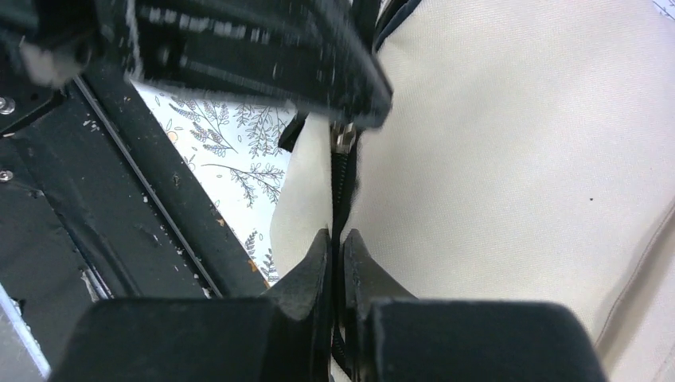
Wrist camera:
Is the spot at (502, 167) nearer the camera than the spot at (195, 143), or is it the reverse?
the spot at (502, 167)
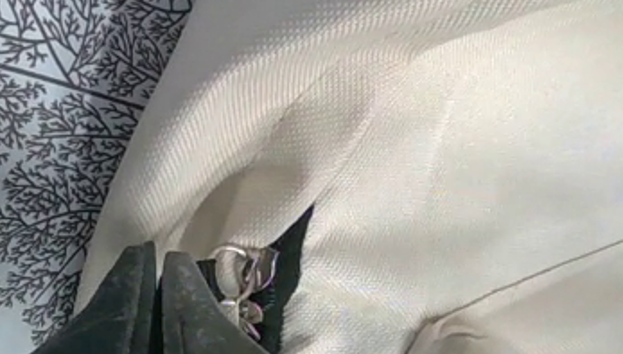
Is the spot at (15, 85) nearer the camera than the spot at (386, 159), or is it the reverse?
the spot at (15, 85)
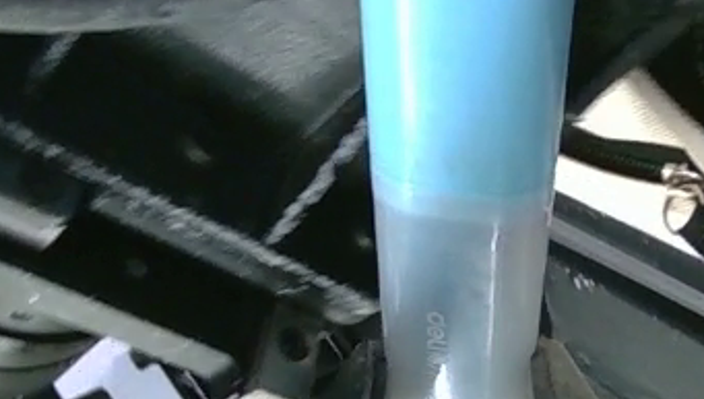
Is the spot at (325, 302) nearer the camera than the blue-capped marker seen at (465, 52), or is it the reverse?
the blue-capped marker seen at (465, 52)
